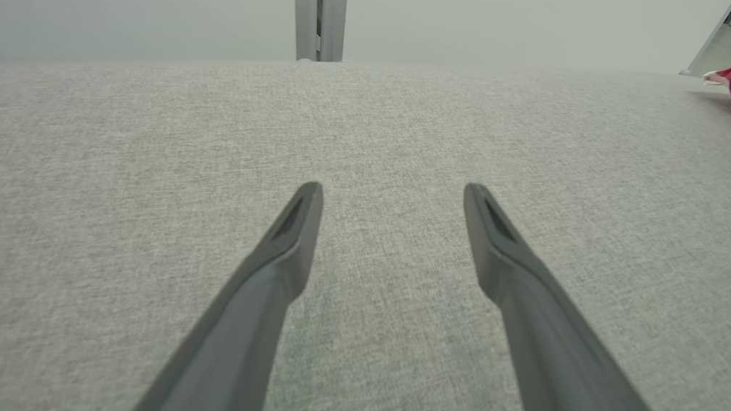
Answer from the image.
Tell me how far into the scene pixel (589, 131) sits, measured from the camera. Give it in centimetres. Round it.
23 cm.
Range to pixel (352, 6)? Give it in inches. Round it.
21 in.
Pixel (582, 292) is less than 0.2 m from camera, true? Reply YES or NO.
YES.
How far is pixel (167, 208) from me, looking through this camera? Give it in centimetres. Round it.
15 cm.
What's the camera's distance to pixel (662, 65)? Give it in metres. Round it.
0.79 m.
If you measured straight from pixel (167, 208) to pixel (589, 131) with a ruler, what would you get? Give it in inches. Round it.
10 in.
